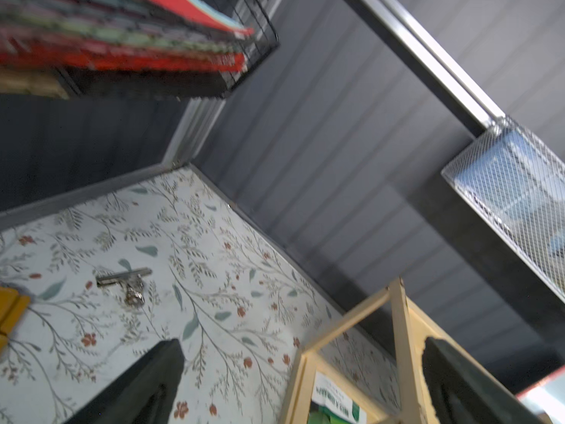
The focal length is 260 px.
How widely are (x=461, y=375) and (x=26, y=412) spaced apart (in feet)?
1.16

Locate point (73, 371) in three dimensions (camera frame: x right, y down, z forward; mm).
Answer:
(-213, 153, 281)

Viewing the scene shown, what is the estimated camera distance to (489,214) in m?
0.35

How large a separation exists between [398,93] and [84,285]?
53.9cm

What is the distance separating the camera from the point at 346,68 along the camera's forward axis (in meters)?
0.45

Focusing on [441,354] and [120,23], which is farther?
[120,23]

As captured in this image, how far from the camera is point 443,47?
15.28 inches

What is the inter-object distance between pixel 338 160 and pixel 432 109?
7.31 inches

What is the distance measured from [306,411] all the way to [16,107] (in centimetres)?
49.7

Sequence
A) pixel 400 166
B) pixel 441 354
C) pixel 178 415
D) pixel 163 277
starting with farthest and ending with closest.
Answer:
pixel 400 166 → pixel 163 277 → pixel 178 415 → pixel 441 354

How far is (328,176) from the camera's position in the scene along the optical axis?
1.757 ft

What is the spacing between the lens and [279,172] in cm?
57.2

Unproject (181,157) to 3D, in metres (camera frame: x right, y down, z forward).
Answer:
(-0.233, -0.120, 0.617)

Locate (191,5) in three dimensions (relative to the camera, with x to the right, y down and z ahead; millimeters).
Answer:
(-46, -98, 132)

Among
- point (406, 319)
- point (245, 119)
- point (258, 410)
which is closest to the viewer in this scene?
point (406, 319)

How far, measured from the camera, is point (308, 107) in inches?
19.65

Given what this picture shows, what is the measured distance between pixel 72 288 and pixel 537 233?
2.029ft

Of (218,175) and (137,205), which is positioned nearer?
(137,205)

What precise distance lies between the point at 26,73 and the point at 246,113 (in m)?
0.44

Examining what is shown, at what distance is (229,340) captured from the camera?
39.6cm

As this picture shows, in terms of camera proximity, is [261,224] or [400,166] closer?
[400,166]

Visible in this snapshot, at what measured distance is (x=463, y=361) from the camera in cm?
7.7

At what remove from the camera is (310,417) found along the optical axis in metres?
0.37
